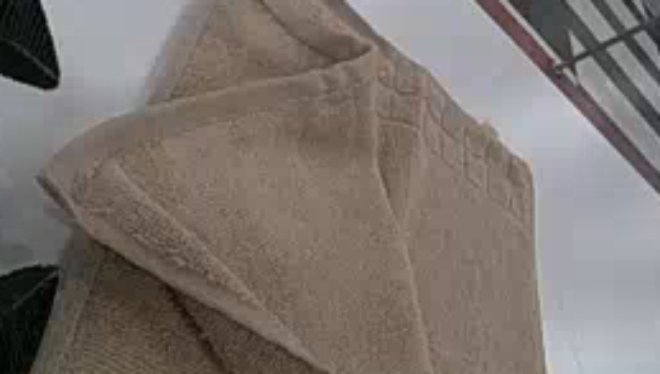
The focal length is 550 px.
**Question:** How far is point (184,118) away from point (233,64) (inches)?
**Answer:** 2.5 inches

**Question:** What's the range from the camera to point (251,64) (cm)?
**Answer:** 29.8 centimetres

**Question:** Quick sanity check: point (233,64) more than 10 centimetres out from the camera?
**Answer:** yes

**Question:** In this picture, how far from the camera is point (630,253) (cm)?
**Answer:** 64.6 centimetres

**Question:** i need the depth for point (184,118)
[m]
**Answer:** 0.238 metres

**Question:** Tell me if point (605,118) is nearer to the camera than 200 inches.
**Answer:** yes

